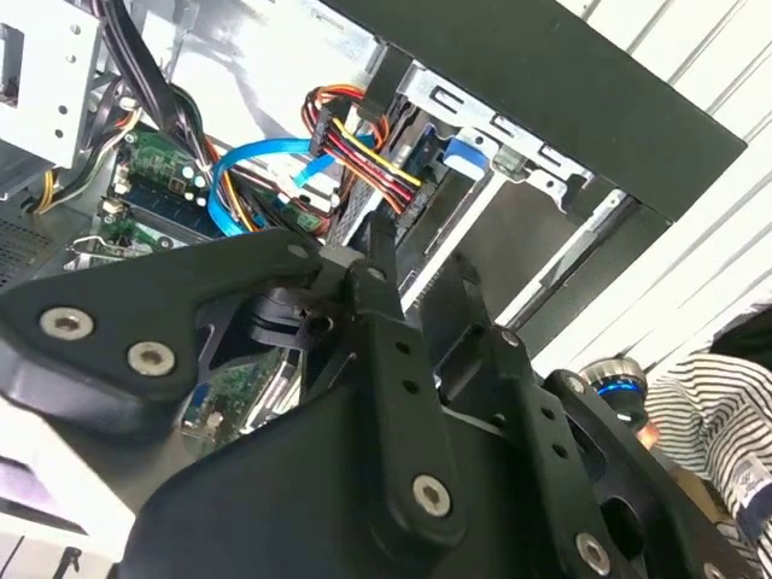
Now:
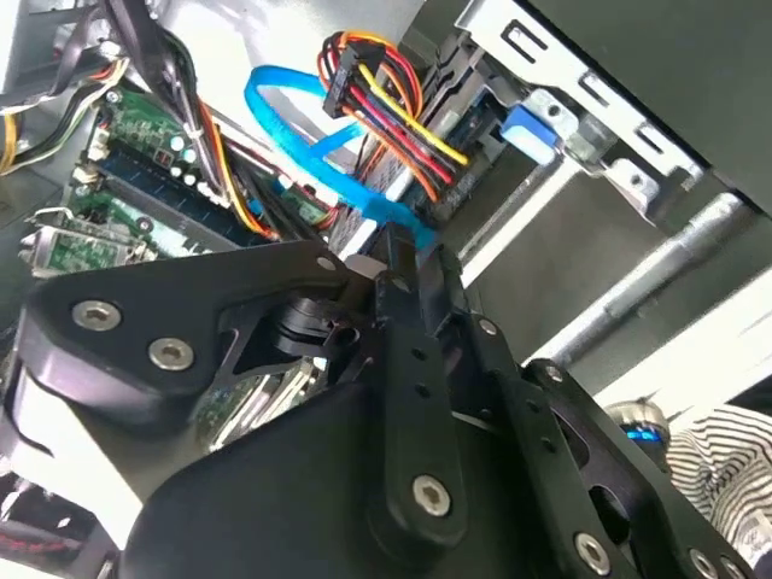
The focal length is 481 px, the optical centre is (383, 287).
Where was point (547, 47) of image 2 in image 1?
[463, 102]
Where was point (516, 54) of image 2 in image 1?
[442, 108]
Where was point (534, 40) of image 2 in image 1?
[454, 98]
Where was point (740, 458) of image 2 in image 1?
[728, 404]
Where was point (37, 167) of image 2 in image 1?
[70, 203]
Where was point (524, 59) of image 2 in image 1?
[448, 111]
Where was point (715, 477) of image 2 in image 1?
[707, 422]
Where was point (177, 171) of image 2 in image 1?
[190, 196]
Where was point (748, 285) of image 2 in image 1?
[642, 255]
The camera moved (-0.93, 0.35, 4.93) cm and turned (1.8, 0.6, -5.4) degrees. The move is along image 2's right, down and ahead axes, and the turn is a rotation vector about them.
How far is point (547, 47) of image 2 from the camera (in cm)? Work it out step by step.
In image 1: (463, 102)
Lens distortion: small
Without the rotation = (463, 102) rotated by (-1.8, -0.6, 5.4) degrees = (473, 127)
Shift in y = 127 − 47 = 80 px
Pixels from centre = 127 − 287 = -160 px
Depth = (focal length × move down − pixels from centre × move ahead) / shift = (481 × 0.35 − (-160) × 4.93) / 80 = (168.35 − (-788.8)) / 80 = 957.15 / 80 = 12.0 cm
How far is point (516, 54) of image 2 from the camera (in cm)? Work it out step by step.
In image 1: (442, 108)
Lens distortion: small
Without the rotation = (442, 108) rotated by (-1.8, -0.6, 5.4) degrees = (452, 131)
Shift in y = 131 − 54 = 77 px
Pixels from centre = 131 − 287 = -156 px
Depth = (focal length × move down − pixels from centre × move ahead) / shift = (481 × 0.35 − (-156) × 4.93) / 77 = (168.35 − (-769.08)) / 77 = 937.43 / 77 = 12.2 cm
